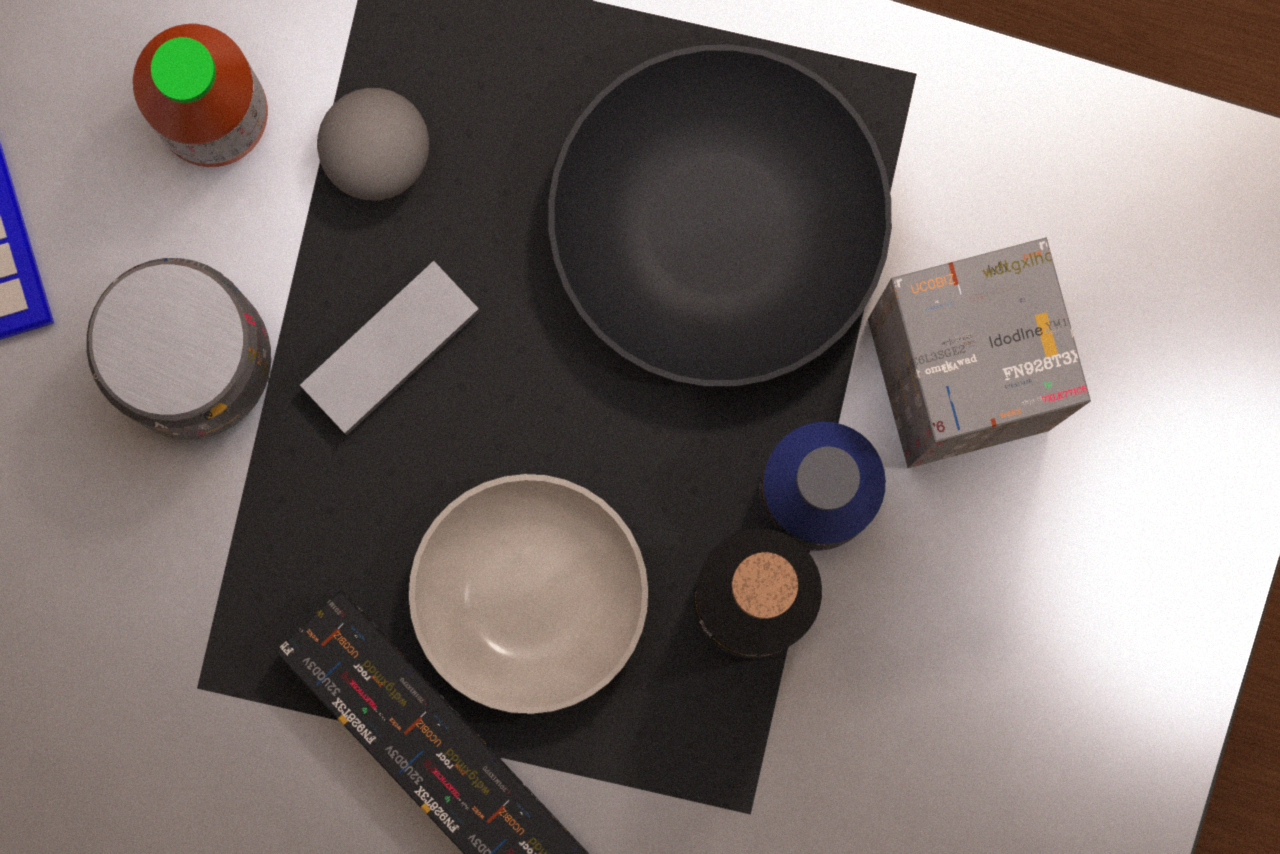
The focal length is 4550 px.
1. From where this photo was taken, how far away is the box at (x=977, y=352) in metres? Reply in plain English.
Close to 2.11 meters.
2. What's the depth to the bottle at (x=200, y=95) in metres? Reply in plain English.
Depth: 2.18 meters.
3. From the camera, how far is the bowl at (x=720, y=215) in metres? Reply in plain English.
2.32 meters.
4. Estimate depth: the jar at (x=178, y=348). Report lengths in metres. Reply in plain English.
The camera is 2.21 meters from the jar at (x=178, y=348).
5. How far away from the viewer does the point at (x=654, y=119) sit in metres? Reply in plain English.
It's roughly 2.31 meters from the lens.
6. what depth is the point at (x=805, y=429) at
Report lengths in metres. Reply in plain English.
It's roughly 2.22 meters from the lens.
